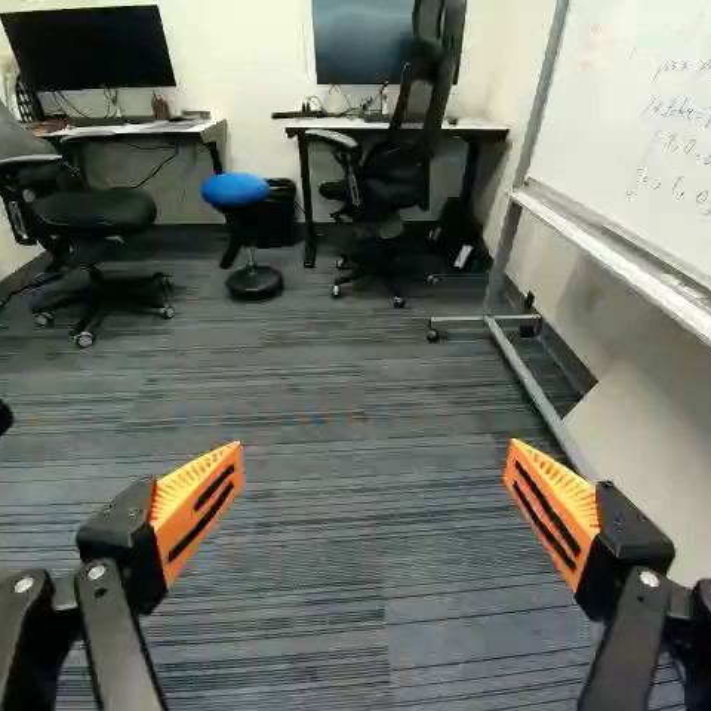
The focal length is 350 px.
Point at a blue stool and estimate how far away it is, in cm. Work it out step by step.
Location: (236, 193)
Edges: (233, 174), (250, 298)
Apparent span = √((250 − 233)² + (298 − 174)²) = 125 px
Actual span ≈ 60.5 cm
Distance = focal length × actual span ÷ apparent span = 350 × 60.5 ÷ 125 = 169.4 cm
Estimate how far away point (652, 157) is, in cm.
76.5
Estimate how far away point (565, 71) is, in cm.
103.5
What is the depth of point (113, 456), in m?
1.19
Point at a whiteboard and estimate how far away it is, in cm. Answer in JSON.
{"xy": [683, 129], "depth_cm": 68.6}
